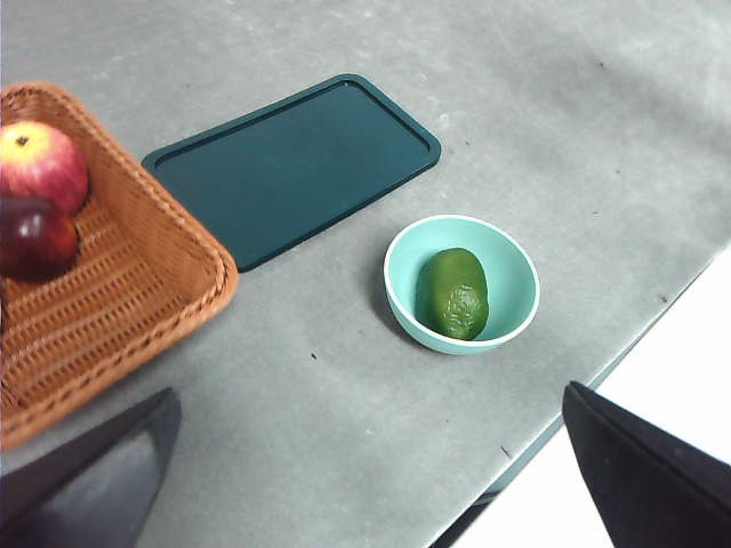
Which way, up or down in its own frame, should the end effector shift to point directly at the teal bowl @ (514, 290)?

down

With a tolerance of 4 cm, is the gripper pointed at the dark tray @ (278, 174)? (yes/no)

No.

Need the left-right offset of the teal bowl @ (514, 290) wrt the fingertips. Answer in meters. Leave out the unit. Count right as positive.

0.114

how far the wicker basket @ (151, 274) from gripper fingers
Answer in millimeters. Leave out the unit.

347

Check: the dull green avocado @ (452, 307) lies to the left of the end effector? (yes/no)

No.

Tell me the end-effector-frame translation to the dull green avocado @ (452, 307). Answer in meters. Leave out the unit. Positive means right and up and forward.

0.060, -0.093, 0.260

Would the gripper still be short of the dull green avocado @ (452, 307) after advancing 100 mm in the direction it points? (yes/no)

Yes.

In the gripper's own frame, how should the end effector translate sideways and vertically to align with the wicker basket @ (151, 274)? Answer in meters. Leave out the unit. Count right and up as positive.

-0.180, -0.076

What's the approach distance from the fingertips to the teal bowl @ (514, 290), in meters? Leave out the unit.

0.288

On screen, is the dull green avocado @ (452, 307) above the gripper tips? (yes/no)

Yes.

